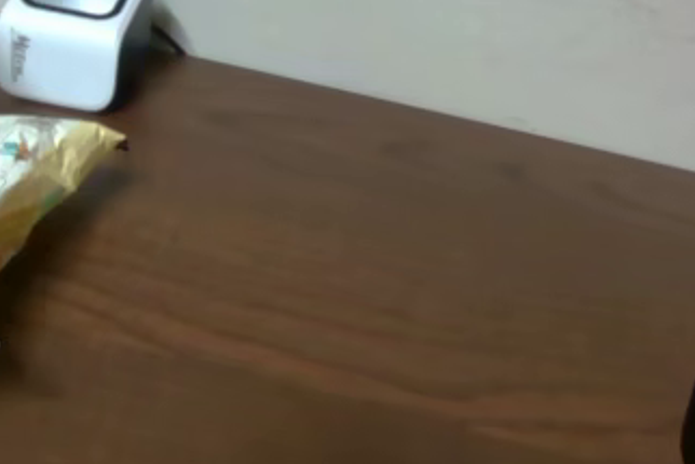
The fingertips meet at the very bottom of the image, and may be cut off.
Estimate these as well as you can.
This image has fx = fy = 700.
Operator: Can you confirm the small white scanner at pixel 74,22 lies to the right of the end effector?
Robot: no
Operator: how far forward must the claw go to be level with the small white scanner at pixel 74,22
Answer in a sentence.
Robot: The approach-axis offset between the TCP and the small white scanner at pixel 74,22 is 415 mm.
